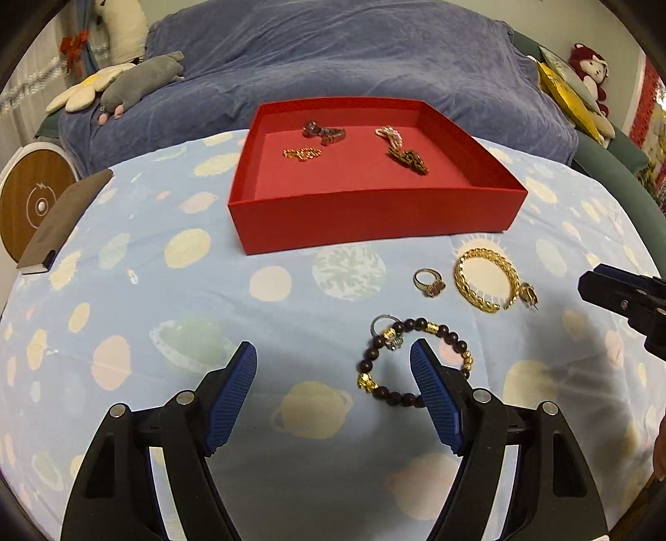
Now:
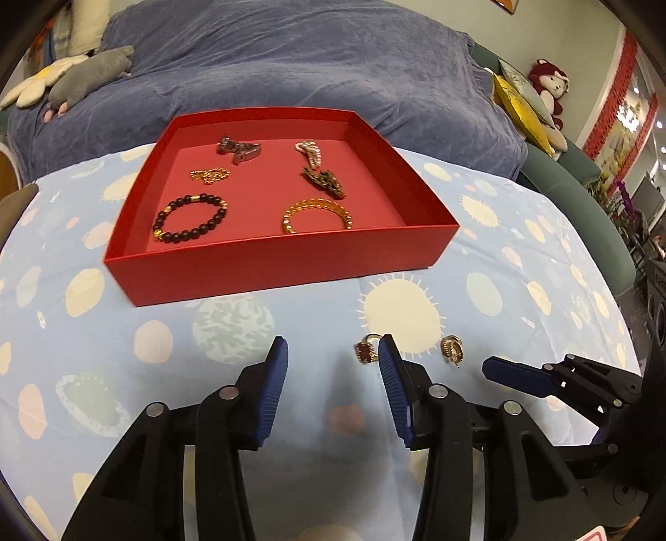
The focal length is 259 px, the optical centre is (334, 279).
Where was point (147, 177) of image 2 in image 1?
[250, 150]
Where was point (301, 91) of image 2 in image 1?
[362, 86]
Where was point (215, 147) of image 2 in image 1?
[301, 132]
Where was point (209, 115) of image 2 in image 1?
[293, 104]
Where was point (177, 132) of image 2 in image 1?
[264, 117]
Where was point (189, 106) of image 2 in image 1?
[254, 102]
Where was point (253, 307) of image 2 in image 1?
[366, 254]
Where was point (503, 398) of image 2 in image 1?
[573, 347]
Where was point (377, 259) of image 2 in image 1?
[466, 217]
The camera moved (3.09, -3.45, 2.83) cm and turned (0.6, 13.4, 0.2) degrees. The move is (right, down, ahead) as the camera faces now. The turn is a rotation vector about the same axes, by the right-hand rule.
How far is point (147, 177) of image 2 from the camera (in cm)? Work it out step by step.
In image 1: (250, 150)
Lens distortion: too large to triangulate
Estimated depth ~ 16.8 cm
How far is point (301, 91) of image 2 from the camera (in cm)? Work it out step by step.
In image 1: (362, 86)
Lens distortion: too large to triangulate
Estimated depth ~ 58.7 cm
